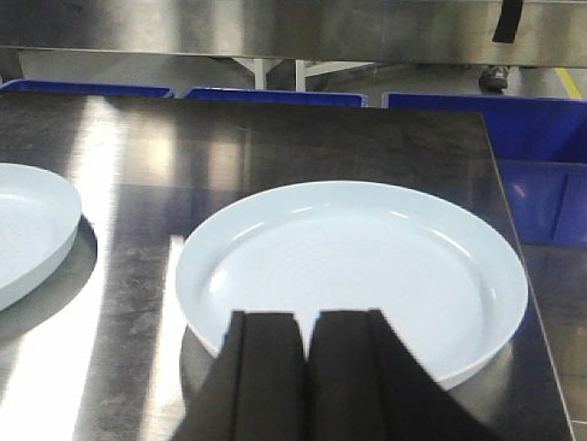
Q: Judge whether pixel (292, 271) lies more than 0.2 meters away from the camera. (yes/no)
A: Yes.
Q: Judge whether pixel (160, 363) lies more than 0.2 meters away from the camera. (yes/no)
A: Yes.
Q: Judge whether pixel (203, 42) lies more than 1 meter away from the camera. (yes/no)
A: No.
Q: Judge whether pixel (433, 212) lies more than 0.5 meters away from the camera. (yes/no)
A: No.
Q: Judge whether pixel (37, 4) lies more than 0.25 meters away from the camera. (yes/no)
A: Yes.
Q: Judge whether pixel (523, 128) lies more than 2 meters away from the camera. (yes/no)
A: No.
